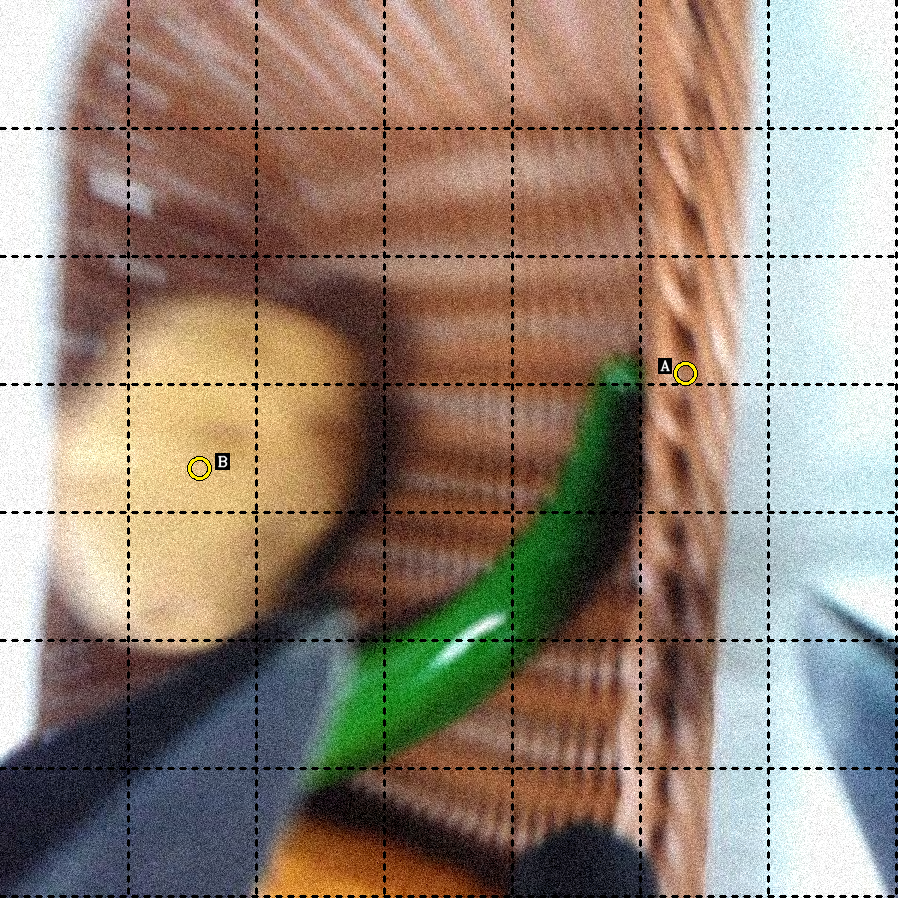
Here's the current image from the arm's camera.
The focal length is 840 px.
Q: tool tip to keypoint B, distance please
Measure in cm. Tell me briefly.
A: Estimated at 10.5 centimeters.
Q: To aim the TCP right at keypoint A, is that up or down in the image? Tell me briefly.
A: Up.
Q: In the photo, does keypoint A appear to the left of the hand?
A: No.
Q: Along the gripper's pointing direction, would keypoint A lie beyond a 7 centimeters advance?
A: No.
